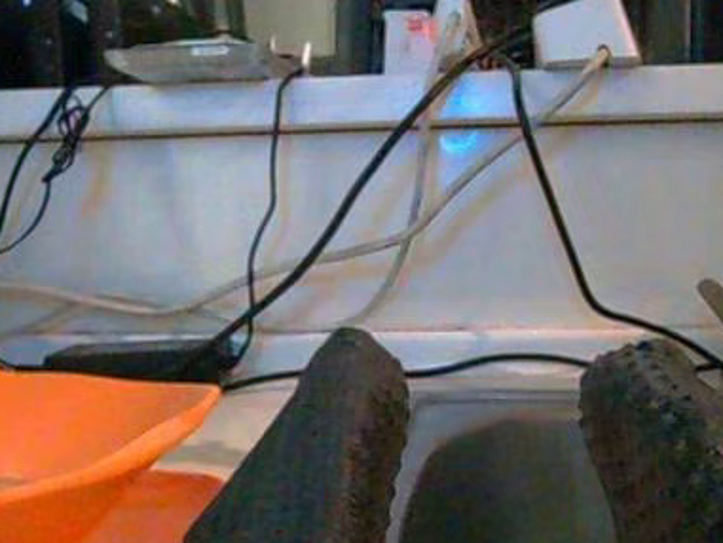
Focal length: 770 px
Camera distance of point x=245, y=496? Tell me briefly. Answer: Around 70 mm.
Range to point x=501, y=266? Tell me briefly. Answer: 587 mm.
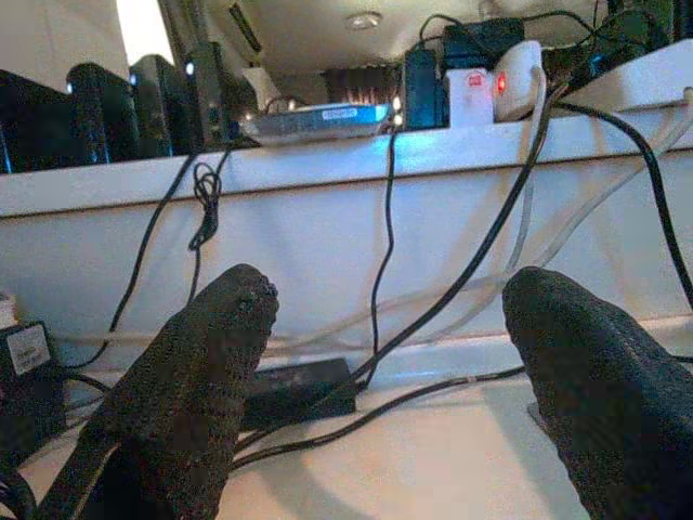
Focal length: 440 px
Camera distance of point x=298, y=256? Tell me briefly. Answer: Around 407 mm.
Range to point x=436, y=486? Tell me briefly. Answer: 279 mm.
